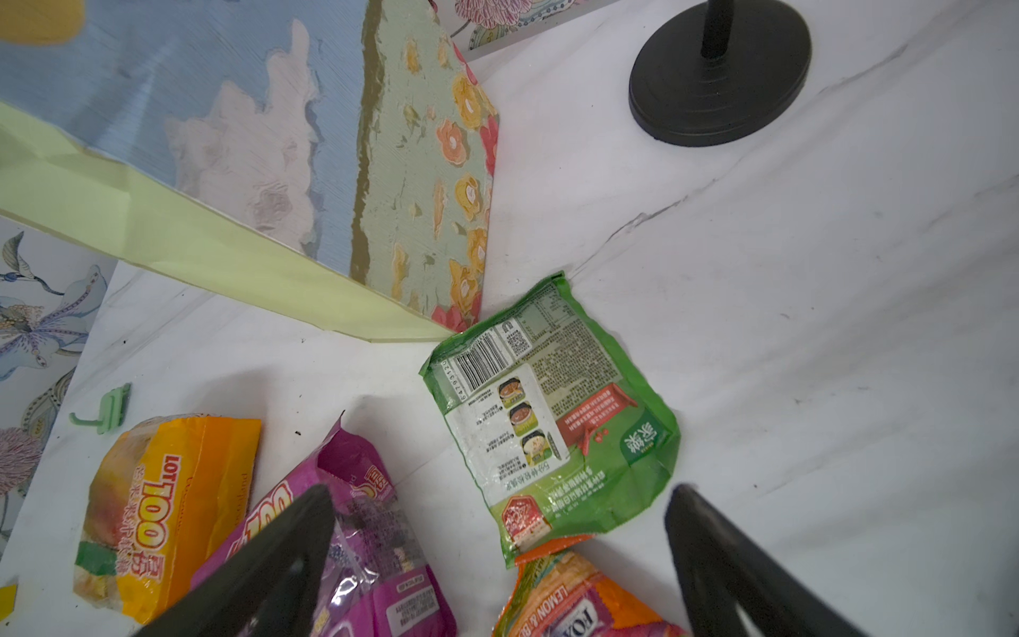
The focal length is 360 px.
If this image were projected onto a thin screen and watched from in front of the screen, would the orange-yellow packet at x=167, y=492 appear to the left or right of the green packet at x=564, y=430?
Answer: left
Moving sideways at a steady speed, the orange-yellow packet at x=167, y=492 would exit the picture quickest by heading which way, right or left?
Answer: left
